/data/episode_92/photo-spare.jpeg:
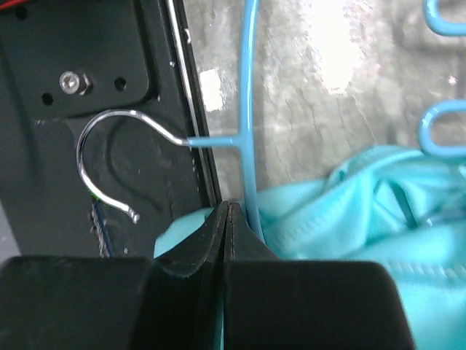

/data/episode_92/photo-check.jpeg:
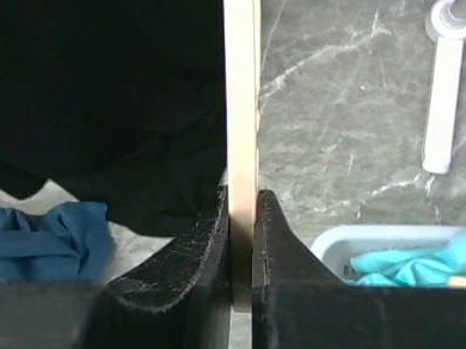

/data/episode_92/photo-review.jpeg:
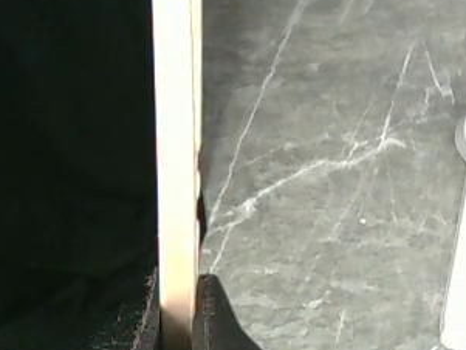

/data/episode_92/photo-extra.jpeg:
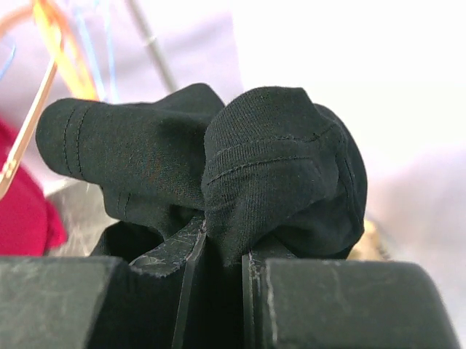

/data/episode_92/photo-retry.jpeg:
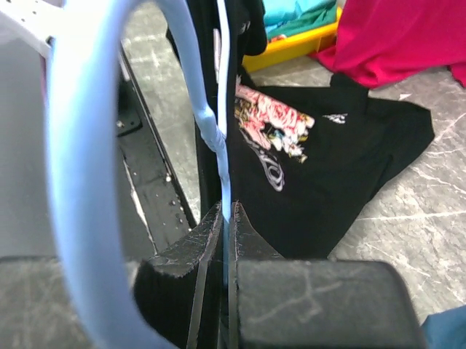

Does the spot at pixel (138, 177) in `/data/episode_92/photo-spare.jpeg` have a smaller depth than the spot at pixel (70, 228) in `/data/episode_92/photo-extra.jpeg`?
Yes.
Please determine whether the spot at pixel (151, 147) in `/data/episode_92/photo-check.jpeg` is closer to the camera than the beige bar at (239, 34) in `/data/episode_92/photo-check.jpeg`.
No.
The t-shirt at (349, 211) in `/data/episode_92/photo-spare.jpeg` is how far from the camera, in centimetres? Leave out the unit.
13.0
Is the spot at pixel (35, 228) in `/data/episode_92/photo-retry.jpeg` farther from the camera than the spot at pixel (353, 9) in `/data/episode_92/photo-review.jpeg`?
No.
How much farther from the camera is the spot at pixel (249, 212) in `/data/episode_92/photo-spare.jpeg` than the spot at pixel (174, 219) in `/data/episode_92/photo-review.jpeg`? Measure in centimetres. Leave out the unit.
2.9
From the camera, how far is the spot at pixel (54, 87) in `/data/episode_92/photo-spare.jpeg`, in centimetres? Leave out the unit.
14.3
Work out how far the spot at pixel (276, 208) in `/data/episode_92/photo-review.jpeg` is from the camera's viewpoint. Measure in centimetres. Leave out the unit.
55.2
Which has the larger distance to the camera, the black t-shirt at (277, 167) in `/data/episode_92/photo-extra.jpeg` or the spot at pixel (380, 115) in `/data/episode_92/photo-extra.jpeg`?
spot at pixel (380, 115) in `/data/episode_92/photo-extra.jpeg`
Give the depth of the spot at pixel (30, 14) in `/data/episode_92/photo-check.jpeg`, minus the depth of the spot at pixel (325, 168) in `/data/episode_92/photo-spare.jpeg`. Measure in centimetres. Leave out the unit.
21.4
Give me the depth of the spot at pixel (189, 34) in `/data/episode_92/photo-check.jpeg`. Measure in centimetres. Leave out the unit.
49.4
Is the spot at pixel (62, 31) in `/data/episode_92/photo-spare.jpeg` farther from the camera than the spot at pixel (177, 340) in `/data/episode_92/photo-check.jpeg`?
Yes.
